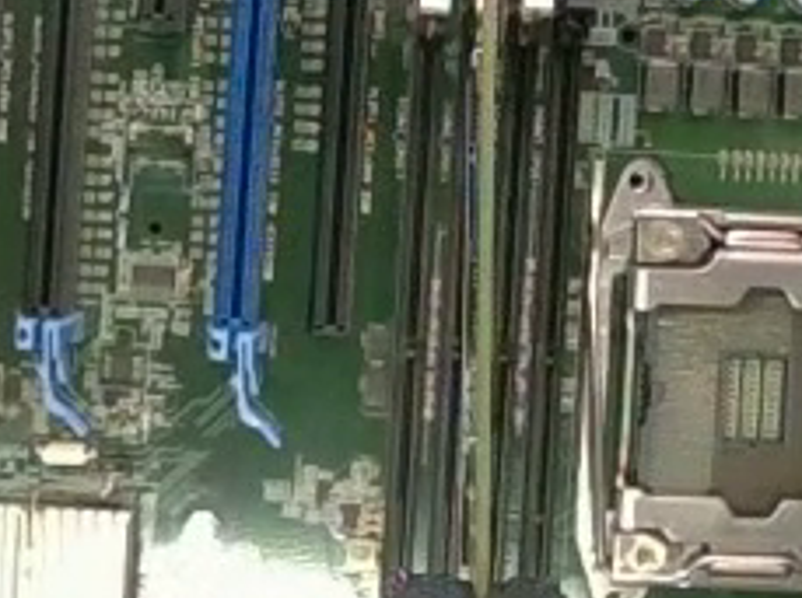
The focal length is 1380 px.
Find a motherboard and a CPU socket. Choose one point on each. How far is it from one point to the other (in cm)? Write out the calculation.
Motherboard: pixel (316, 169), depth ≈ 30.5 cm
CPU socket: pixel (751, 438), depth ≈ 30.6 cm
Offset across the image ≈ 11.3 cm
Depth offset = 30.6 − 30.5 = 0.1 cm
Distance = √(offset across the image² + depth offset²) = √(11.3² + 0.1²) = 11.3 cm
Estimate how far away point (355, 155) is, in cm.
30.5
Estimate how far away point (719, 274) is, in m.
0.30
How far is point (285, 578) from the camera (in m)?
0.30
